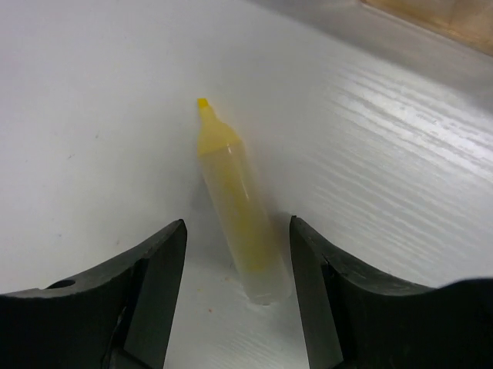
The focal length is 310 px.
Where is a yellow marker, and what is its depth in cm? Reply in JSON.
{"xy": [247, 227], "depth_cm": 14.6}
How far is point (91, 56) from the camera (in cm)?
15.9
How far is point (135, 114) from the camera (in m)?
0.158
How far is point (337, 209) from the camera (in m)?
0.143
